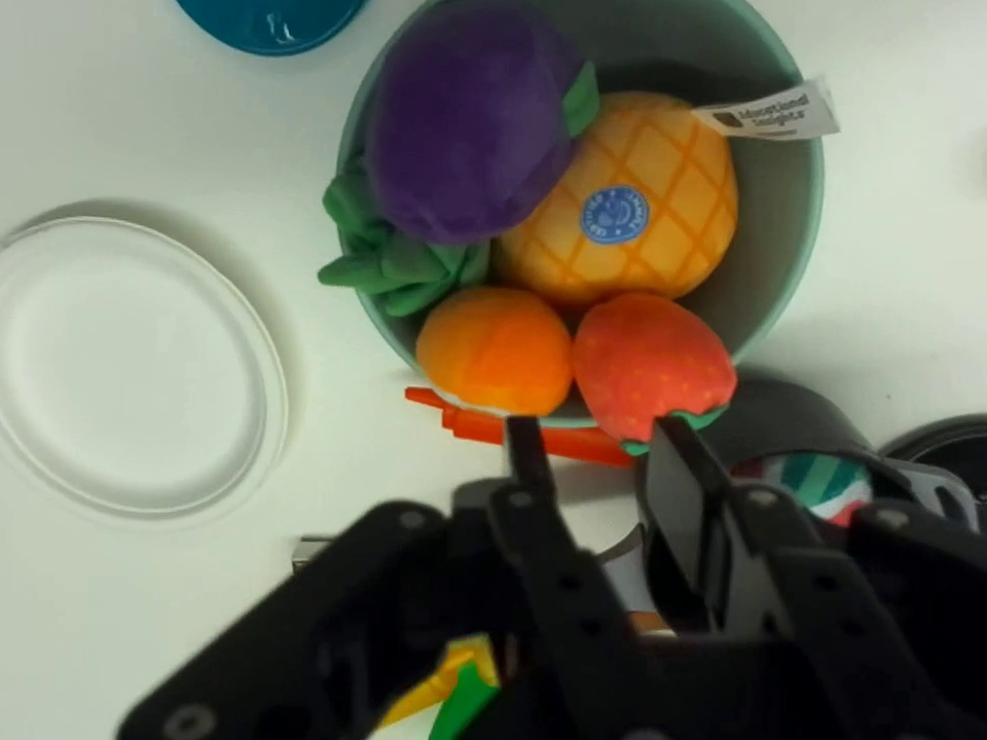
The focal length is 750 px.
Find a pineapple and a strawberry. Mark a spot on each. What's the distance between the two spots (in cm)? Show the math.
Pineapple: pixel (659, 189), depth ≈ 26.1 cm
Strawberry: pixel (650, 359), depth ≈ 24.6 cm
Difference across the image ≈ 5.9 cm
Depth difference = 26.1 - 24.6 = 1.5 cm
Straight-line distance = √(difference across the image² + depth difference²) = √(5.9² + 1.5²) = 6.1 cm
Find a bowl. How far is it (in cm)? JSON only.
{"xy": [779, 206], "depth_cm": 26.9}
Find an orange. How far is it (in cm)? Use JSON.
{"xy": [491, 349], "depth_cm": 25.9}
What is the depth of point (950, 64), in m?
0.309
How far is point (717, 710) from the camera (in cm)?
8.4
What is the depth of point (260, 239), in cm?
37.1
